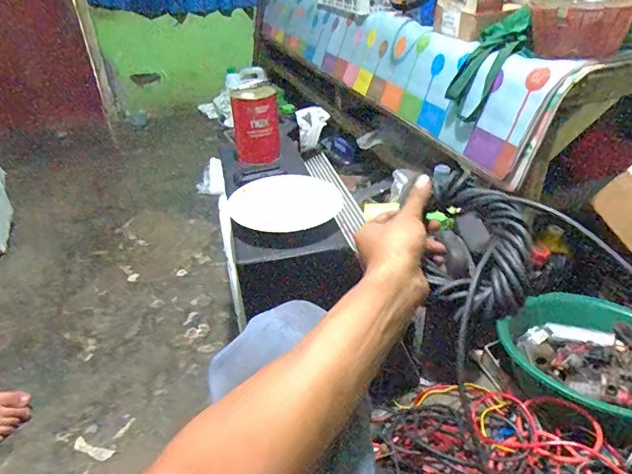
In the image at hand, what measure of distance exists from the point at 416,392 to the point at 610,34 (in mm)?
764

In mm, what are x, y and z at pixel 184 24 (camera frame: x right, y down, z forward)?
(-554, -898, 1890)

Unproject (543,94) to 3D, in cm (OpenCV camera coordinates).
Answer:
(41.3, -25.9, 81.2)

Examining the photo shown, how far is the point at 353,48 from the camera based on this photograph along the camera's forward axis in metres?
1.46

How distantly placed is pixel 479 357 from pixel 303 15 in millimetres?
1501

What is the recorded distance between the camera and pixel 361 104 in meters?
1.41

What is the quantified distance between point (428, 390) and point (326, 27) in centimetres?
134.2

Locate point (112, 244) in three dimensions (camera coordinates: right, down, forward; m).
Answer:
(-0.624, 0.023, 1.371)

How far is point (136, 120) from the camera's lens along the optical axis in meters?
2.20

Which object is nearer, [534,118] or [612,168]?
[534,118]

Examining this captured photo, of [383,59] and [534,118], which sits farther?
[383,59]

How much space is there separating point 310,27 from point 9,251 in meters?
1.33

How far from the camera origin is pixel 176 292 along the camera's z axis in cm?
118.7

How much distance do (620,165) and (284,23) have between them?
5.225 feet

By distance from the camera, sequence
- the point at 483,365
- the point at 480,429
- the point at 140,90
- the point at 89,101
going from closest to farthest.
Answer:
the point at 480,429 → the point at 483,365 → the point at 89,101 → the point at 140,90

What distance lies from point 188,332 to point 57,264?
0.50 meters

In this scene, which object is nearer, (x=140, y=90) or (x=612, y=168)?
(x=612, y=168)

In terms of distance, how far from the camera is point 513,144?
86.8 centimetres

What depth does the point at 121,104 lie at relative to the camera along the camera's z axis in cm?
207.9

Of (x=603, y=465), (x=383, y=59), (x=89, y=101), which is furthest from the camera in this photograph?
(x=89, y=101)

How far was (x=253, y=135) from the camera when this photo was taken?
3.095 feet

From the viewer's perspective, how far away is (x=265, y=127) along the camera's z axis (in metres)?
0.96

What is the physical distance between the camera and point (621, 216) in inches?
34.20
